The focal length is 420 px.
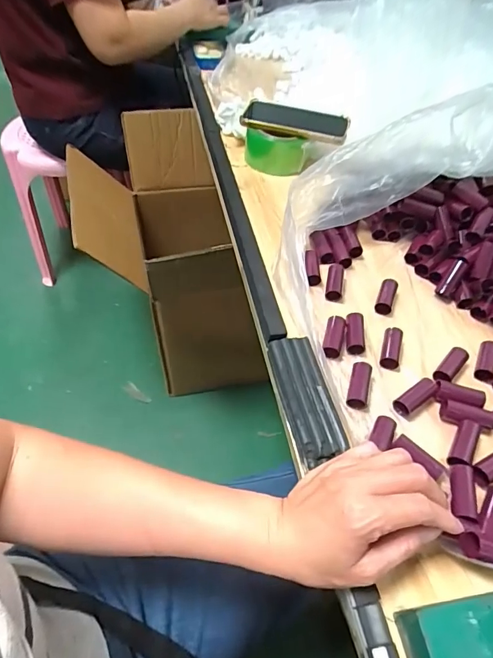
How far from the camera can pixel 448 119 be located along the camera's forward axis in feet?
1.708

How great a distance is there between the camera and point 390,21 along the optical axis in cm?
88.2

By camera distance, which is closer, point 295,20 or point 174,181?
point 174,181

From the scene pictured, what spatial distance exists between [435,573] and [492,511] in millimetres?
74

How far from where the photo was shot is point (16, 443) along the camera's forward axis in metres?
0.326

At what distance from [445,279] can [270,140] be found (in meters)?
0.343

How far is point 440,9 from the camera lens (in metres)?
0.848

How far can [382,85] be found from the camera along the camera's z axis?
3.350 ft

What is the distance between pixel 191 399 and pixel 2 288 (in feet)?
2.417

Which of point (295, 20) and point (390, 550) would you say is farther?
point (295, 20)

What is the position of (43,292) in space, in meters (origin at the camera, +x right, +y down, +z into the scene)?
(-0.626, -0.114, 1.306)

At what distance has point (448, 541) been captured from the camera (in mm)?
349

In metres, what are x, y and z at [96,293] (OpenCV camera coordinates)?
(-0.454, -0.108, 1.281)

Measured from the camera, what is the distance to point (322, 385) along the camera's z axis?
420 millimetres

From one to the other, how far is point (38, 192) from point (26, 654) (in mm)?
1336

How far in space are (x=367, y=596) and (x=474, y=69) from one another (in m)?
1.160

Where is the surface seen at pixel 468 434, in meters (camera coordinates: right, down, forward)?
(0.213, 0.101, 0.406)

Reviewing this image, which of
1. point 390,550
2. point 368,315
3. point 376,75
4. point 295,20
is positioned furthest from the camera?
point 295,20

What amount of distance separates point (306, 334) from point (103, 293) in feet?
3.179

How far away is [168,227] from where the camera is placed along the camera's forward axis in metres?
1.079

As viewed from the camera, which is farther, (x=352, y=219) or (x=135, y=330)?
(x=135, y=330)

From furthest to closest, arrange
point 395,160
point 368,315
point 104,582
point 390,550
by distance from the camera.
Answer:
point 395,160 > point 368,315 > point 104,582 > point 390,550

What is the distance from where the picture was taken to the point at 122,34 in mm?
736
